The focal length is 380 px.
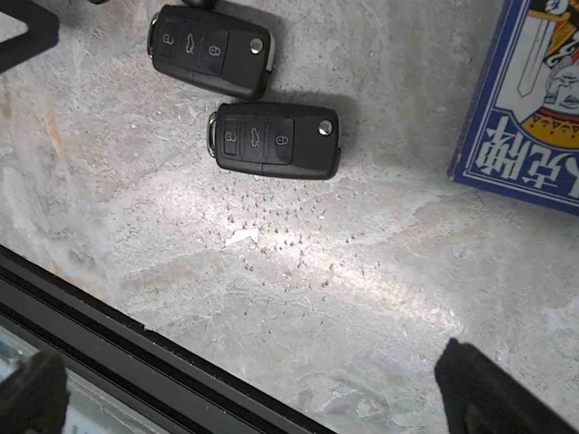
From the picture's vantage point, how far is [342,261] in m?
0.203

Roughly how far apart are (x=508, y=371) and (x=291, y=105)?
6.18 inches

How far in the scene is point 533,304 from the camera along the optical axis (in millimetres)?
187

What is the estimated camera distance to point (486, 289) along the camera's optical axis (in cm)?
19.0

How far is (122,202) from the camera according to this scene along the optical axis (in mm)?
226

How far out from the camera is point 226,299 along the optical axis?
221 mm

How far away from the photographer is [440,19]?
0.175 metres

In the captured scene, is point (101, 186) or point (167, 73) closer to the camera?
point (167, 73)

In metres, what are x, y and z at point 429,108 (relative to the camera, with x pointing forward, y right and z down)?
(0.182, 0.064, -0.047)

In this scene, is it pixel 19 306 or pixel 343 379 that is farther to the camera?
pixel 19 306

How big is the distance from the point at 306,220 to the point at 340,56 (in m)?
0.079

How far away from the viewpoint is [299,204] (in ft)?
0.666

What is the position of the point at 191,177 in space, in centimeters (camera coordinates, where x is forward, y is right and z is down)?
(21.4, -5.8, -2.2)

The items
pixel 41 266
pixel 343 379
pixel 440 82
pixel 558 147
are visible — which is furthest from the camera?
pixel 41 266

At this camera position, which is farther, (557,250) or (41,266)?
(41,266)

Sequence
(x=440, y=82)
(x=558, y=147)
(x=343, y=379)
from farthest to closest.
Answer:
(x=343, y=379) > (x=440, y=82) > (x=558, y=147)

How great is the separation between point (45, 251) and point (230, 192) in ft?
0.472

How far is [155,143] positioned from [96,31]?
7.3 cm

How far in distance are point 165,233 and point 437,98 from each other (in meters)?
0.160

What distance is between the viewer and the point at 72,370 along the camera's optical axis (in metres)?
0.266

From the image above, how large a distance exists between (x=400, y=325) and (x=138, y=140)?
17.4 cm

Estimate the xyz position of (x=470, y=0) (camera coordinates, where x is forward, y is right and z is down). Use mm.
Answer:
(172, 78, -89)

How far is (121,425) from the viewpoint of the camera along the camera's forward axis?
26.6 cm
